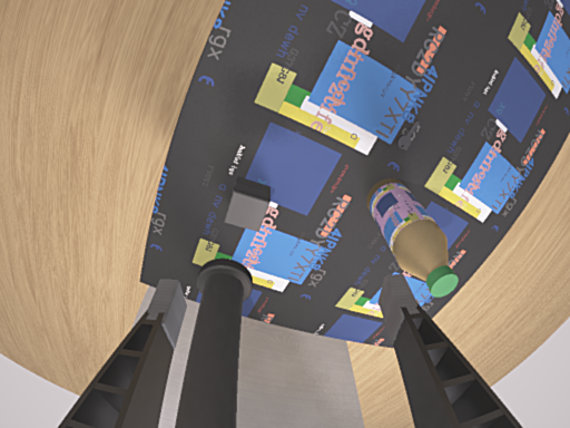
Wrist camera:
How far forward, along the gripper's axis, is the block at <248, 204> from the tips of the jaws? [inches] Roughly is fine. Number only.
9
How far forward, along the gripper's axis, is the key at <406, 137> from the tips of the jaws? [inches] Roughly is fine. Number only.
10
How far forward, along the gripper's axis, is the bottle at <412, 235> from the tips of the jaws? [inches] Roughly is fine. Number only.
6
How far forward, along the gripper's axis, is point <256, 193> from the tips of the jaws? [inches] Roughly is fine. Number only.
9
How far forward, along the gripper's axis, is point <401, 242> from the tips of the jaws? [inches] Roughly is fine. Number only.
6
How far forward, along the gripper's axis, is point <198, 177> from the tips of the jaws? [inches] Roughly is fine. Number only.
10
